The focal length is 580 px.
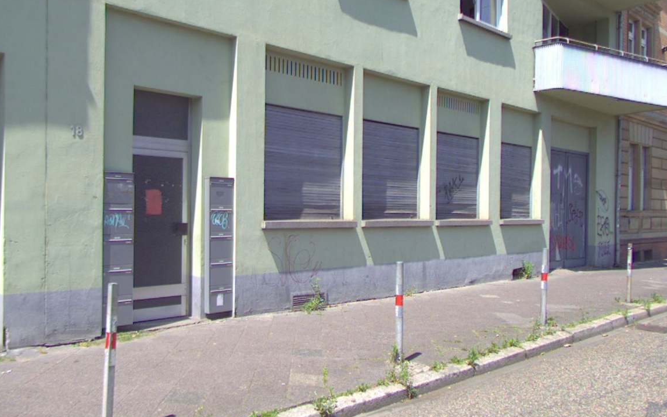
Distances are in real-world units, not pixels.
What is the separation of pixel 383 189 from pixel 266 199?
256 centimetres

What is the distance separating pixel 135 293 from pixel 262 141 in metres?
2.52

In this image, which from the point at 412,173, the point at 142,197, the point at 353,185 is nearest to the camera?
the point at 142,197

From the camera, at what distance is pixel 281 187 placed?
8.18 m

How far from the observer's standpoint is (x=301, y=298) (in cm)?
814

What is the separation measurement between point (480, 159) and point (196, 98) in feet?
22.1

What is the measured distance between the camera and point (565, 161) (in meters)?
14.8

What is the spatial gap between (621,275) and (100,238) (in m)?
11.7

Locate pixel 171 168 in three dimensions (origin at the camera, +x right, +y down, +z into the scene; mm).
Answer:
(-2030, -491, 7037)

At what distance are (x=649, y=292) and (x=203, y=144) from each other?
28.0ft

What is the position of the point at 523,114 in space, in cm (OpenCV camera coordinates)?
(405, -198, 1322)

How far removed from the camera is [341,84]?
902 centimetres

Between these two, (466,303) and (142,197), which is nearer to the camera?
(142,197)

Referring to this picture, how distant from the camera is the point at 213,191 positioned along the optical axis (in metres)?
7.08

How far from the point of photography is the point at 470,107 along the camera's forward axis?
11.7 meters

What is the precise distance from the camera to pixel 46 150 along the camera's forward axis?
5.55 metres

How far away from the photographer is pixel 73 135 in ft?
18.8

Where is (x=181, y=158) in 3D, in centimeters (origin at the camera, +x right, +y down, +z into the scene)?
(-194, -62, 717)

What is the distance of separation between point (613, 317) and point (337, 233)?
3.89 m

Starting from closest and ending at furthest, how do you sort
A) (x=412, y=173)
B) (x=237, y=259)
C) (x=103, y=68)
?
(x=103, y=68) < (x=237, y=259) < (x=412, y=173)

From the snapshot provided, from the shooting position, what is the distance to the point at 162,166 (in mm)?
6862

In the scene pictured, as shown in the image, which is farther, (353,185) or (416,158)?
(416,158)

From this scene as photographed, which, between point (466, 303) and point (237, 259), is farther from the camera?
point (466, 303)
